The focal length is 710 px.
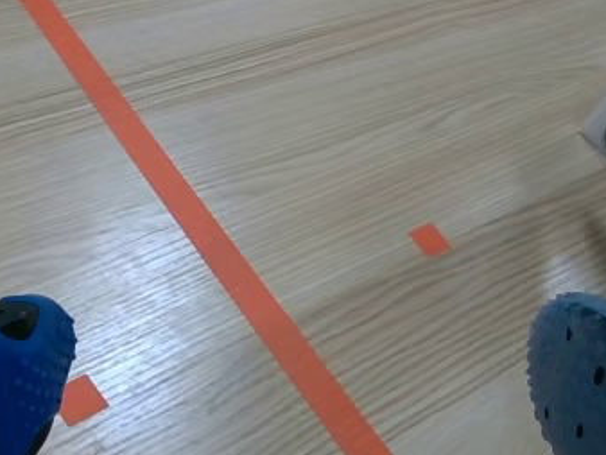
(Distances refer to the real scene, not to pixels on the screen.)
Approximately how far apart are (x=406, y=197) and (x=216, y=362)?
0.168 meters

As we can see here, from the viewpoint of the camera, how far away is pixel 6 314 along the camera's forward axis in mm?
101

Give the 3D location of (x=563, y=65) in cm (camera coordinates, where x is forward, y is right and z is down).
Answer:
(57.0, 19.9, -12.3)

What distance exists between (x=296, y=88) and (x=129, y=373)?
240mm

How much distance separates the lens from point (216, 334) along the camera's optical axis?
1.118 ft

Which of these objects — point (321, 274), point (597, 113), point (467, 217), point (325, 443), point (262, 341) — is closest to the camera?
point (325, 443)

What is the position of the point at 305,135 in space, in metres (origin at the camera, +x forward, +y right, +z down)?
(0.452, 0.001, -0.057)

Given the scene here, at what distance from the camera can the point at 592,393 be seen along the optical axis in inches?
4.24

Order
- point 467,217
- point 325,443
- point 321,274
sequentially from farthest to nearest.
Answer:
point 467,217 → point 321,274 → point 325,443

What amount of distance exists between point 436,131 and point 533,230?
9.3 centimetres

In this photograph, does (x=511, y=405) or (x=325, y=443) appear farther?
(x=511, y=405)

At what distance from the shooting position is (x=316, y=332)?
35.6 centimetres

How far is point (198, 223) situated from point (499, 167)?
0.208 meters

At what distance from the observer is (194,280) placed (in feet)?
1.178

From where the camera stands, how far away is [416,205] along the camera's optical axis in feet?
1.419

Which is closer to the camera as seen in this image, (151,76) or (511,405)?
(511,405)

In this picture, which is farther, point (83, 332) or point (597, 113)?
point (597, 113)

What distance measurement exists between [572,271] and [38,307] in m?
0.377

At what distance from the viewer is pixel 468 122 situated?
49.7 centimetres

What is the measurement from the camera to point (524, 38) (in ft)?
1.912

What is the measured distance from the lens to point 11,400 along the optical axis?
97 mm

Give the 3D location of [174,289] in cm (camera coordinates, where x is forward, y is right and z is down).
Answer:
(35.3, -6.5, 3.2)

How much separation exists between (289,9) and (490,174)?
195 mm
